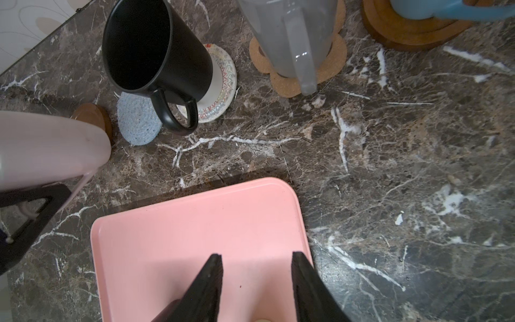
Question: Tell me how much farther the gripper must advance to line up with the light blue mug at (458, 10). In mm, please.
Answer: Something like 117 mm.

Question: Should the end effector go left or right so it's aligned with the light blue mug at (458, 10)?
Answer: Confirmed: right.

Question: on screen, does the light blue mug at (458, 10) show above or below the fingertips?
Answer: In the photo, the light blue mug at (458, 10) is above the fingertips.

